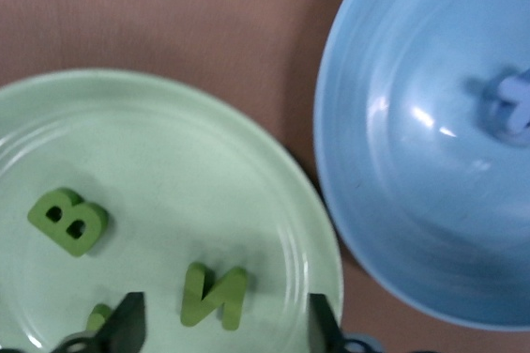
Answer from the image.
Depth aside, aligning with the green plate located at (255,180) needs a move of 1.3 cm right and 6.3 cm up.
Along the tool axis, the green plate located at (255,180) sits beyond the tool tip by 0.8 cm.
